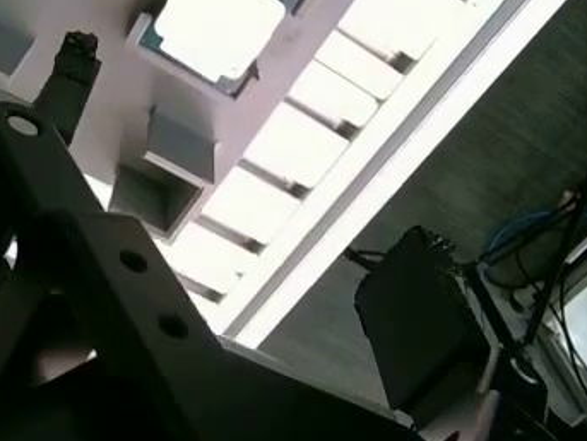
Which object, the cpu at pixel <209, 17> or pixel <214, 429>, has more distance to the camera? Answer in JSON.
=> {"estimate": "cpu at pixel <209, 17>"}
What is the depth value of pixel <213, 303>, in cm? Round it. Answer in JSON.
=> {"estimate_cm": 38}
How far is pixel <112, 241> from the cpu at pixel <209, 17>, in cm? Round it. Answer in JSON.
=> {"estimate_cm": 20}
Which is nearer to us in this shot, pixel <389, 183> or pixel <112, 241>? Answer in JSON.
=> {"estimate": "pixel <112, 241>"}
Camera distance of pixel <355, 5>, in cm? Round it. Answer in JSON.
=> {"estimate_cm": 30}
